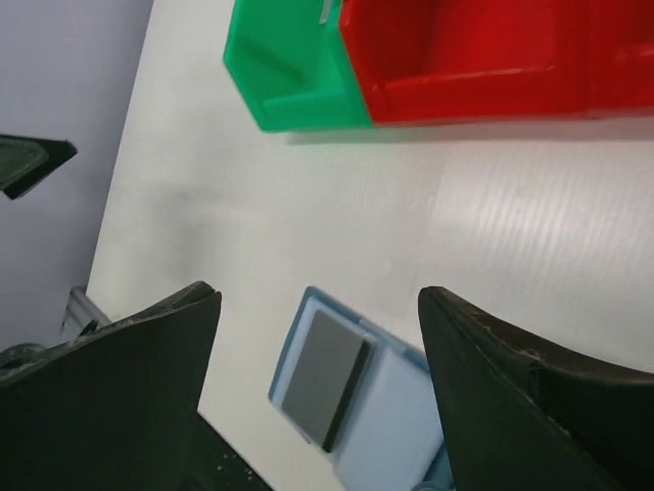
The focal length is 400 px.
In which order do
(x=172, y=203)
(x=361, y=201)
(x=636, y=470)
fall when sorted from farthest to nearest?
(x=172, y=203) → (x=361, y=201) → (x=636, y=470)

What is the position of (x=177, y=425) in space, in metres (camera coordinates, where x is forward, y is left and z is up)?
(0.108, 0.040, -0.049)

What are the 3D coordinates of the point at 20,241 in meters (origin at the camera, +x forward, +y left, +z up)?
(0.636, 0.486, 0.001)

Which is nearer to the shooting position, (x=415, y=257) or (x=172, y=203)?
(x=415, y=257)

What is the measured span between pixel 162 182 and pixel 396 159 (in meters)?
0.356

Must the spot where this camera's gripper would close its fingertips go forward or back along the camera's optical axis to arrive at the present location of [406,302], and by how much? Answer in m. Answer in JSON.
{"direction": "forward", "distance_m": 0.112}

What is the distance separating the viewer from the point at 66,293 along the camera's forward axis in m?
0.700

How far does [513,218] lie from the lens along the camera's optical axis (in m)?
0.223

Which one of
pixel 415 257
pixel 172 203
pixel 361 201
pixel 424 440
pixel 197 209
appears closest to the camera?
pixel 424 440

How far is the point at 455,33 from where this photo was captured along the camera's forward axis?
260mm

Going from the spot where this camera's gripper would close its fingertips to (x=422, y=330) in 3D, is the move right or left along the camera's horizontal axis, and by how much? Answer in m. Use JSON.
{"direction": "right", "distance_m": 0.038}

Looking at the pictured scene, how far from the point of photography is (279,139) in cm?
37.1

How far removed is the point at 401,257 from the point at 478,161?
0.253 ft

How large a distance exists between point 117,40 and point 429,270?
26.85 inches

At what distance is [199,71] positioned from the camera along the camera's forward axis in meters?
0.496

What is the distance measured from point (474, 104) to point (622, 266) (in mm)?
108

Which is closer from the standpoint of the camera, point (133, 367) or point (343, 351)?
point (133, 367)

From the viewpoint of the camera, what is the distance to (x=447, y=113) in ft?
0.748

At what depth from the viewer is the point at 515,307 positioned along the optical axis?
0.709 feet

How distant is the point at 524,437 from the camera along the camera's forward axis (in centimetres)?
7.1

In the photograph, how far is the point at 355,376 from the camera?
26.8 centimetres

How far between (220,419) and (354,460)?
0.166 meters

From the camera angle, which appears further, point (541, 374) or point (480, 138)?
point (480, 138)

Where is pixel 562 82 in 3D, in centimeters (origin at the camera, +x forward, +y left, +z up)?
(17.7, -10.6, 7.2)

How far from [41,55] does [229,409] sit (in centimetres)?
60.1

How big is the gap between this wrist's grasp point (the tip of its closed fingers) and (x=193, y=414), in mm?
58

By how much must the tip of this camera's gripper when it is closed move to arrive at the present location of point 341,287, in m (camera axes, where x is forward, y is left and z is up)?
(0.149, -0.015, -0.015)
